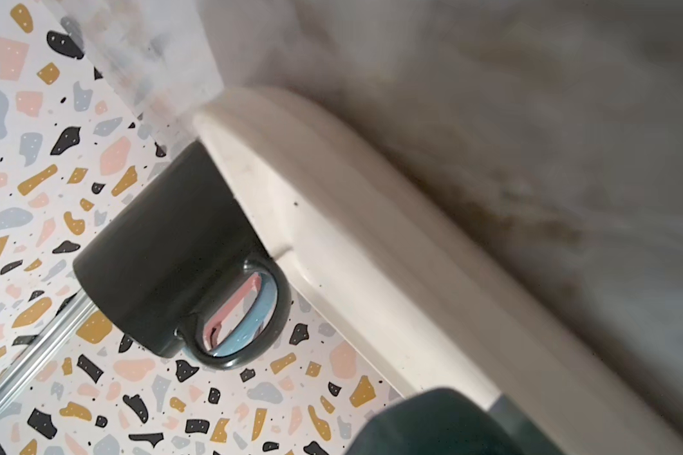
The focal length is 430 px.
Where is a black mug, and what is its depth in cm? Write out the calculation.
Position in the image: (179, 249)
Opposite edges: (128, 204), (266, 347)
Size in the image = sqrt((266 - 128)**2 + (347 - 204)**2) = 199 px
Real size ~ 11.0 cm
Distance from the camera = focal length * real size / size in the image = 430 * 11.0 / 199 = 23.8 cm
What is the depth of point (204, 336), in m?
0.25
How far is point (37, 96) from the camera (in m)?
0.44
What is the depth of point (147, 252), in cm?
23.4
